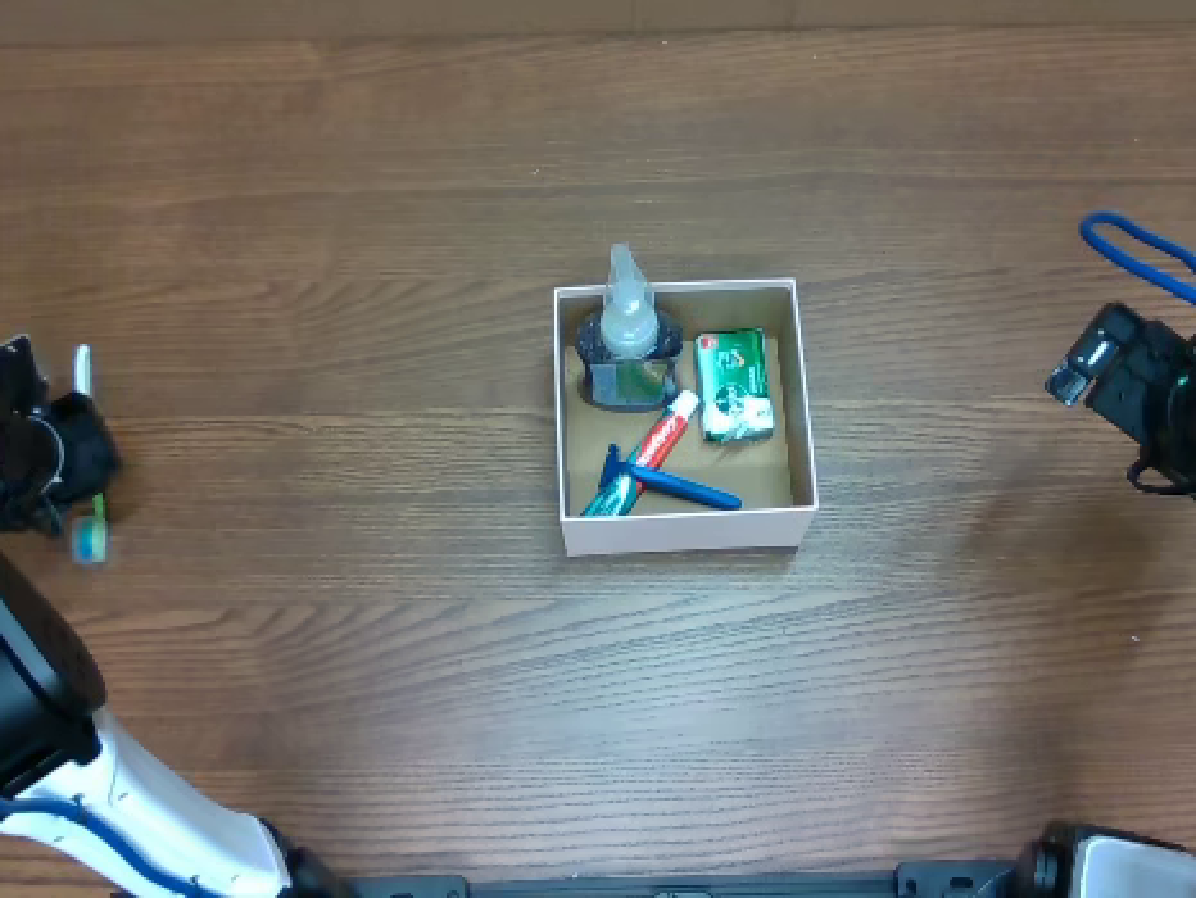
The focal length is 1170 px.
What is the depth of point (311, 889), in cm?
69.4
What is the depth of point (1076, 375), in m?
0.729
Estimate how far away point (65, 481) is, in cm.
82.7
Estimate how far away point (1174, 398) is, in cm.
65.8
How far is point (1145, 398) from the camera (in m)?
0.695
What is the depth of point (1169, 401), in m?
0.664
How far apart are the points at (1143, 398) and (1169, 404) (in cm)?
3.5
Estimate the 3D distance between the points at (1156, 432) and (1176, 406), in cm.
3.3
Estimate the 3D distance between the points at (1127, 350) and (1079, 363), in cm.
3.0
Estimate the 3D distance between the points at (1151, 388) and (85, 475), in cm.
71.2
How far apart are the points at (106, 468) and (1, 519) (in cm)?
8.1
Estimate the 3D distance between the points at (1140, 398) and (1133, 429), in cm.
1.9
